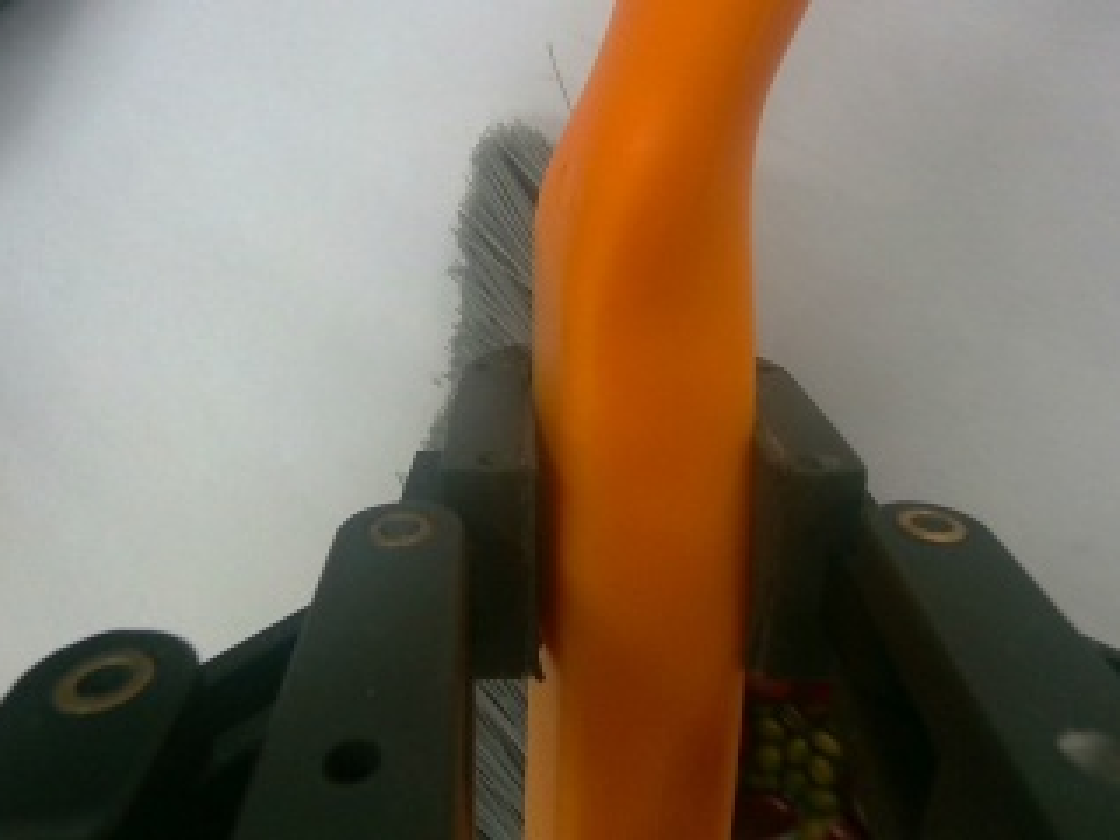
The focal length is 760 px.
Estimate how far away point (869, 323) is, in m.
0.116
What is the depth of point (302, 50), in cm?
15.3
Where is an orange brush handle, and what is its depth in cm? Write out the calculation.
Pixel: (642, 337)
Endpoints: (541, 408), (750, 427)
Size in the image = √((750 − 541)² + (427 − 408)²) = 210 px
Real size ≈ 2.2 cm
Depth = focal length × real size / size in the image = 760 × 2.2 / 210 = 8.0 cm
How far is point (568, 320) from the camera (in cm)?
7.4
